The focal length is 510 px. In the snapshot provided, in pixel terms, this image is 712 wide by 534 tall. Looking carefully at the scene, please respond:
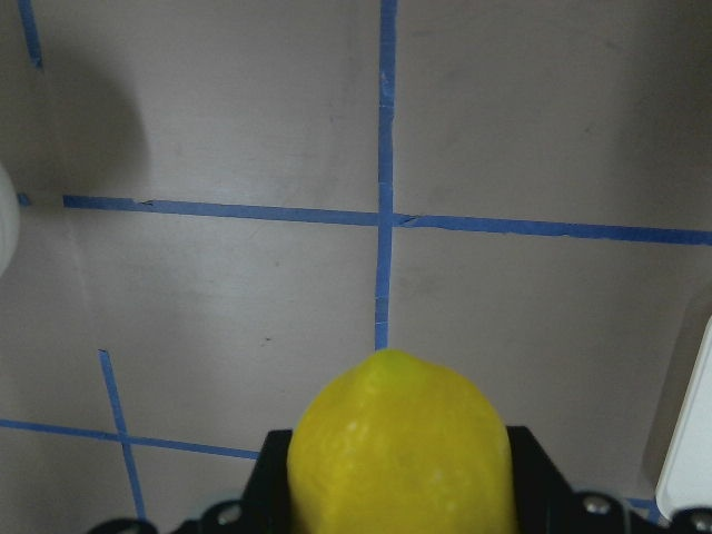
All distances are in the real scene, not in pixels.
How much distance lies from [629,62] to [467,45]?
9.4 cm

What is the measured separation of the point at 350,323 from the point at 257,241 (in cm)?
9.5

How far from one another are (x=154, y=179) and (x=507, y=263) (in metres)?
0.263

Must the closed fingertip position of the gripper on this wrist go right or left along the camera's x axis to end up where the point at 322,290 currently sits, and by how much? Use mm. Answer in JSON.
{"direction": "left", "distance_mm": 42}

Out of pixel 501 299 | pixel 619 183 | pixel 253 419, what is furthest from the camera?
pixel 253 419

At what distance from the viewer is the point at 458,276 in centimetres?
37.2

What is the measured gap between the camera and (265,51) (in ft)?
1.075

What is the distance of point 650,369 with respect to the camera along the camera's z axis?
1.245 ft

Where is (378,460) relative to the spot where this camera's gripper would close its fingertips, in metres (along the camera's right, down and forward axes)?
(-0.007, -0.017, -0.047)

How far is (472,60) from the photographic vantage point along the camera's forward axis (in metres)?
0.311

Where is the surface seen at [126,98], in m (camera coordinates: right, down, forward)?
(-0.163, -0.114, 0.354)

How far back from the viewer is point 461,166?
0.339 metres

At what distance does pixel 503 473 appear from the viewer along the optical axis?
0.401ft

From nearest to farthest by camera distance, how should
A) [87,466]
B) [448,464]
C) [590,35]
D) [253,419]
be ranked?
[448,464] → [590,35] → [253,419] → [87,466]

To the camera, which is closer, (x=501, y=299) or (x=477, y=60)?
(x=477, y=60)

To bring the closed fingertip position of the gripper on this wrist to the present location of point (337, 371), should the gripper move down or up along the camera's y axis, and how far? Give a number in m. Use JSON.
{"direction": "down", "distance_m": 0.029}

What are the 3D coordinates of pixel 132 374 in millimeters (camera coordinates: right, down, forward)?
(-206, 99, 460)

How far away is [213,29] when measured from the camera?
32.7cm

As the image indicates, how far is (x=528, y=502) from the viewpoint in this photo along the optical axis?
0.418ft

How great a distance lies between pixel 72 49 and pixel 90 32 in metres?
0.019

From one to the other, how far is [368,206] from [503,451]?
0.251 metres

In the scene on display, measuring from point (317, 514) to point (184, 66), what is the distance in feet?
1.023

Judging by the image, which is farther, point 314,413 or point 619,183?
point 619,183

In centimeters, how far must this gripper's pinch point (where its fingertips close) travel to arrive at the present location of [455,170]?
22.4

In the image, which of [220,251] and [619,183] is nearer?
[619,183]

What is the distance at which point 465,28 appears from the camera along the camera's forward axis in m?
0.304

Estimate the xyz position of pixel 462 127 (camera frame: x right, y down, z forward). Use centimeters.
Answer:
(6.3, -8.7, 32.8)
